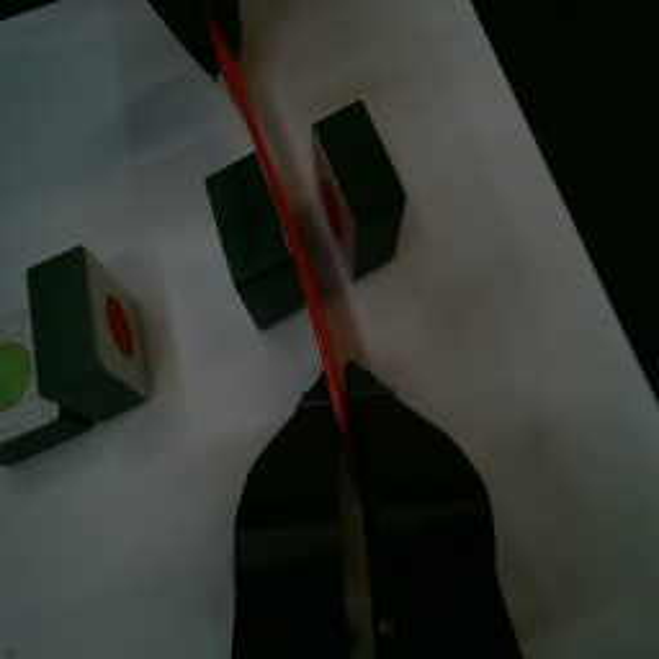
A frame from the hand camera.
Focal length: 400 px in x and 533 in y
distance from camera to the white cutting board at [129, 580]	14 centimeters
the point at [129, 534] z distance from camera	14 centimeters
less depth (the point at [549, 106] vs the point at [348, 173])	the point at [348, 173]
